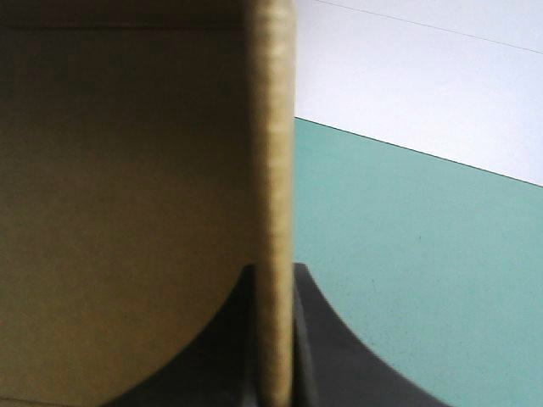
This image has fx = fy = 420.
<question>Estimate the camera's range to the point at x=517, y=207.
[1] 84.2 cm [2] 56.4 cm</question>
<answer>2</answer>
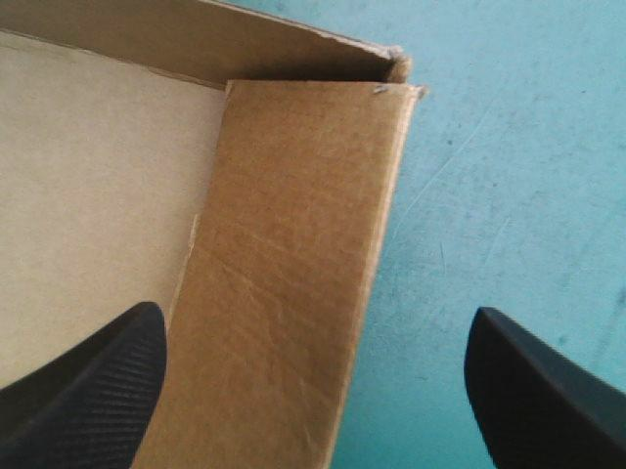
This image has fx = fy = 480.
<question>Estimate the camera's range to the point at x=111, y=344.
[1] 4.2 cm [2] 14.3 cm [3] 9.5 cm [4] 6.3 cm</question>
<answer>3</answer>
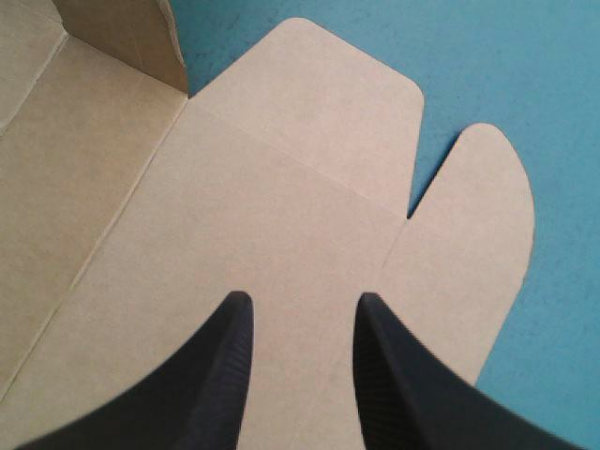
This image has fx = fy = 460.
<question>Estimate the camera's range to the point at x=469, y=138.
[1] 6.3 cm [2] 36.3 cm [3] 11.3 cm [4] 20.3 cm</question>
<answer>2</answer>
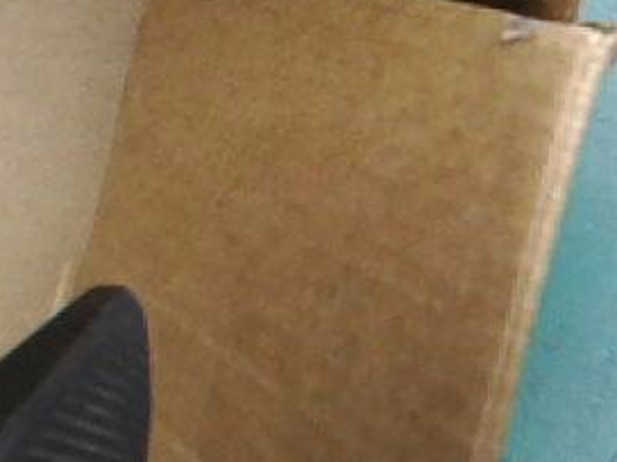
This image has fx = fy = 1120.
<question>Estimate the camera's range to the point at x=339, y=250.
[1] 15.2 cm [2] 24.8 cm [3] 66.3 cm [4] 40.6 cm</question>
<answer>1</answer>
